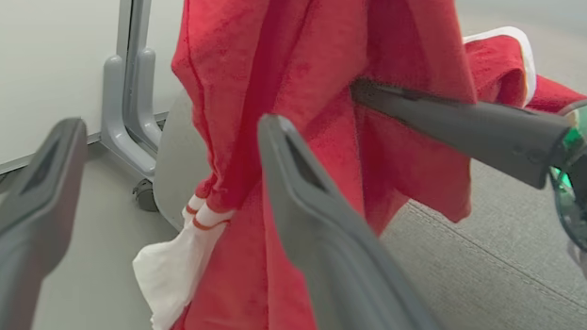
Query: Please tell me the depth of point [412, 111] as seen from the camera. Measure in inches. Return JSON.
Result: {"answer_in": 8.2}
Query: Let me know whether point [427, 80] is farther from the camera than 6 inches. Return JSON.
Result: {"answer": true}
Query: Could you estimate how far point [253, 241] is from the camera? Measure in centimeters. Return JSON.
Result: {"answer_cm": 24.7}
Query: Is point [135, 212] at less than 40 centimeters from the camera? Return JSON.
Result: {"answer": false}
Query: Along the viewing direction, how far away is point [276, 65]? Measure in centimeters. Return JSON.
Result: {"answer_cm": 20.4}
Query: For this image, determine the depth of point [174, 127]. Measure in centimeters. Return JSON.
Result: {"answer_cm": 61.6}
